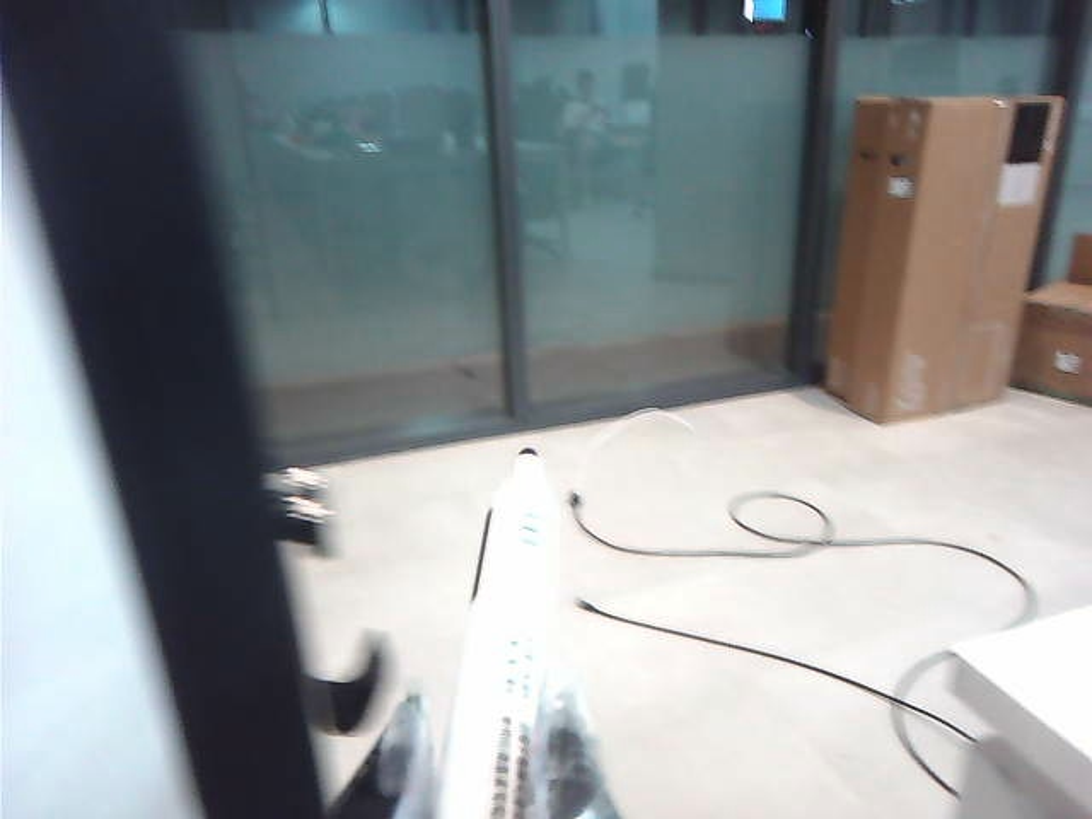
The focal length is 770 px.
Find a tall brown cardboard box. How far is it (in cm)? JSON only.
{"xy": [934, 241], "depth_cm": 237.0}
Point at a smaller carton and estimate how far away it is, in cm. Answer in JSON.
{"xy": [1058, 342], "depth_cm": 268.4}
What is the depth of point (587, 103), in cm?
215.3
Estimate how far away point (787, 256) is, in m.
2.580
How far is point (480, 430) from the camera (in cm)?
236.1
